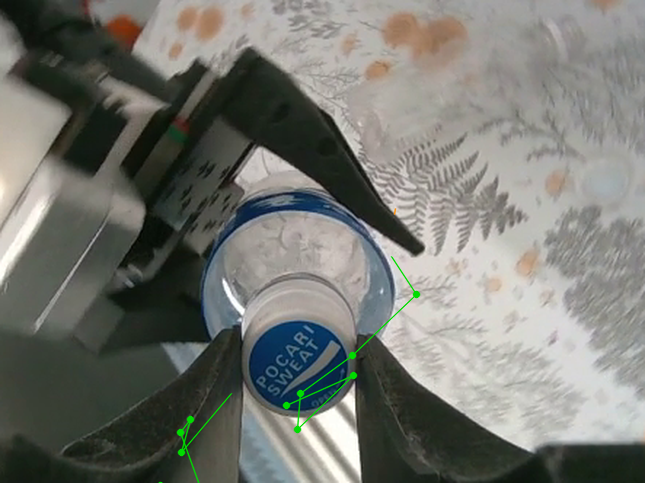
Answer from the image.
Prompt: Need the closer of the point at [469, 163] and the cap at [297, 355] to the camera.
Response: cap at [297, 355]

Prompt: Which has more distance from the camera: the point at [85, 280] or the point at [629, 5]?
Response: point at [629, 5]

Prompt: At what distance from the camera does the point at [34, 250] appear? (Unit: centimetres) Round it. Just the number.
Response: 12

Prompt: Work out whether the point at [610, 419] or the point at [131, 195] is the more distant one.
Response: point at [610, 419]

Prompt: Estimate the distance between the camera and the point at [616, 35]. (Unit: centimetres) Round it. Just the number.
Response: 40

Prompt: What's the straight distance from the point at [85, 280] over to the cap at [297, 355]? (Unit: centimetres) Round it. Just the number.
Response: 5

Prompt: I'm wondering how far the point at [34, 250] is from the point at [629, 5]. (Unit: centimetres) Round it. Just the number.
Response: 42

